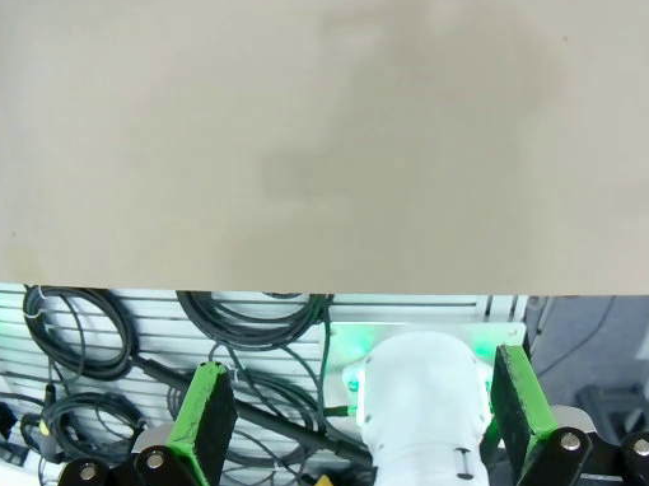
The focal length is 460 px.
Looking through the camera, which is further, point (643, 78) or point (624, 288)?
point (624, 288)

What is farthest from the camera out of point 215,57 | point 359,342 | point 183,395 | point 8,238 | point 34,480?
point 34,480

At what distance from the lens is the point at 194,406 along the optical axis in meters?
0.113

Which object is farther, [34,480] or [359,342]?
[34,480]

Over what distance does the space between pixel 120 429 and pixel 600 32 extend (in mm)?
803

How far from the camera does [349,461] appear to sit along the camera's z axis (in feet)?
2.140

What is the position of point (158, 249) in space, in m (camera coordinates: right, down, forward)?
(-0.121, 0.004, 0.323)

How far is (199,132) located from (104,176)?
3.19 inches

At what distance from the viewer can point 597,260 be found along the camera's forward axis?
0.291 metres

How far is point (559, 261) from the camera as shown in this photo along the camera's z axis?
0.967 ft

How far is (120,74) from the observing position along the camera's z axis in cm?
25.9

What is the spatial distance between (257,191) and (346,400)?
36.9 centimetres

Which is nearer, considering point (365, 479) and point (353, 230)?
point (353, 230)

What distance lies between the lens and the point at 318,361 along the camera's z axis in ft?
1.850

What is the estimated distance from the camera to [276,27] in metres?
0.239

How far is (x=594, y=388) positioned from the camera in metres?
1.582

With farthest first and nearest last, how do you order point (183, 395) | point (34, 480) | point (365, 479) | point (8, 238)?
point (34, 480), point (365, 479), point (183, 395), point (8, 238)

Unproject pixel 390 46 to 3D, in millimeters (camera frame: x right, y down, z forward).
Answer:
(35, -110, 239)

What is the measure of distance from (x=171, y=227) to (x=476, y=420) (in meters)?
0.351

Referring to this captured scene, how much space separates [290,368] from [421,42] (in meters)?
0.446

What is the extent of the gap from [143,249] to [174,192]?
5.8 cm

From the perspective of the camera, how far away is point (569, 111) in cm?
24.3

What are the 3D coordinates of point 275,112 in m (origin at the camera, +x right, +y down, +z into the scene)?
(-0.029, -0.077, 0.265)
